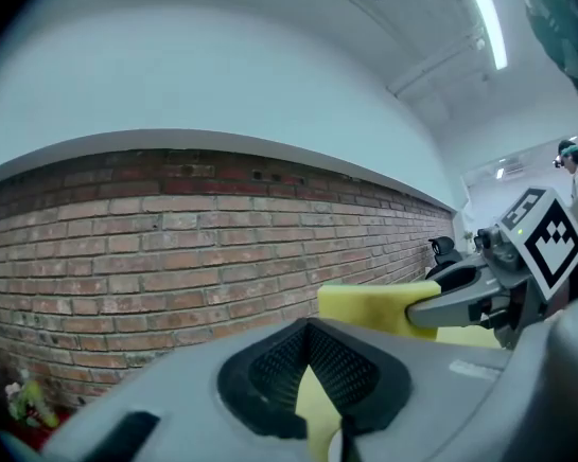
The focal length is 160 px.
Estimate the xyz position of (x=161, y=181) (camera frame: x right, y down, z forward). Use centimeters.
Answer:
(-40.8, -16.2, 43.8)

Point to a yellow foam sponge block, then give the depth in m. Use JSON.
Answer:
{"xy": [372, 305], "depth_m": 0.155}

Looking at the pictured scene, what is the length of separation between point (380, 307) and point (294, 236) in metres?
0.465

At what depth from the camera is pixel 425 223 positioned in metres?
1.261

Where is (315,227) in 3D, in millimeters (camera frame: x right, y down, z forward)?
(109, -16, 654)

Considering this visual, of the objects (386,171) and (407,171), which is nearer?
(386,171)

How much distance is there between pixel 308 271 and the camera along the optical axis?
1.965 feet

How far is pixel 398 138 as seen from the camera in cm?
101.2

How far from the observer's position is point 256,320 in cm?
47.7

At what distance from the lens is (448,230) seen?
5.674ft

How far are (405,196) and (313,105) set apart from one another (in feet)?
3.358

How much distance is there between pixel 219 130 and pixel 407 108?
2.497 metres

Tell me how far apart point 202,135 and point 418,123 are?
2671 millimetres

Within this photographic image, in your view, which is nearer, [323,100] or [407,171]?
[323,100]

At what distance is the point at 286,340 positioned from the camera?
3.09 inches

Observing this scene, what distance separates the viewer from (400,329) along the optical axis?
136 mm

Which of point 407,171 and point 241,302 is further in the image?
point 407,171

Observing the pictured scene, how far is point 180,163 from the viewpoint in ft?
1.552
